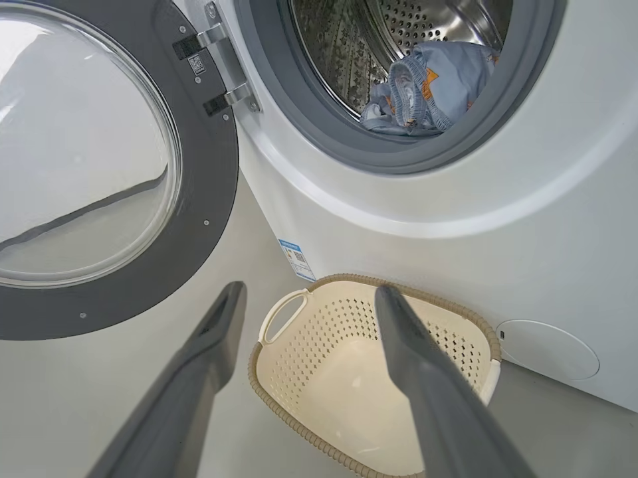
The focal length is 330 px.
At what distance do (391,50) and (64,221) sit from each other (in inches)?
22.03

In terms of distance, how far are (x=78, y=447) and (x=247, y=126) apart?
620mm

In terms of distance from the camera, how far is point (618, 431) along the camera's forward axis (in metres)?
0.35

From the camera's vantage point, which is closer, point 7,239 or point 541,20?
point 541,20

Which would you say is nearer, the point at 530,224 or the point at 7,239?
the point at 530,224

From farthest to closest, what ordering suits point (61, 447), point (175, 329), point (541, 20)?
point (175, 329) > point (61, 447) > point (541, 20)

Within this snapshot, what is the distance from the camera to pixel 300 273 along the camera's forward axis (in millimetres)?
681

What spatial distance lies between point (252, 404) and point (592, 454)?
43.3cm

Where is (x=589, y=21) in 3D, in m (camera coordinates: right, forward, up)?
(0.165, 0.196, 0.133)

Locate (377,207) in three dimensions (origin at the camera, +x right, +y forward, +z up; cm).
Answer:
(7.5, 42.3, 4.0)

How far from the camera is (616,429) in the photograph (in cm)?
34.9

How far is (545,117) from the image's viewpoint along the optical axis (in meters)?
0.24

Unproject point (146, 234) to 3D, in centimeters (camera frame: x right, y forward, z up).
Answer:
(-23.4, 42.4, 0.6)

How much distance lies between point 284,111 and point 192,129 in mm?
121

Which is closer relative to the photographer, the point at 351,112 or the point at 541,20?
the point at 541,20

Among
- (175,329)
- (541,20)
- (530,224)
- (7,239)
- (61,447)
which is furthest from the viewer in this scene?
(175,329)

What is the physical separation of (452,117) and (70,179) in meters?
0.42

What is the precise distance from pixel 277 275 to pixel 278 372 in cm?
31.5

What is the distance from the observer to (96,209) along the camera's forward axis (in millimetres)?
379

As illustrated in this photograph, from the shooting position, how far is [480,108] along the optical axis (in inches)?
10.62

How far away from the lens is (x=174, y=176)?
1.364 ft

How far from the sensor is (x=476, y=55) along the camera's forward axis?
32.2 centimetres

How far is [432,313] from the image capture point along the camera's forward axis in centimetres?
42.0
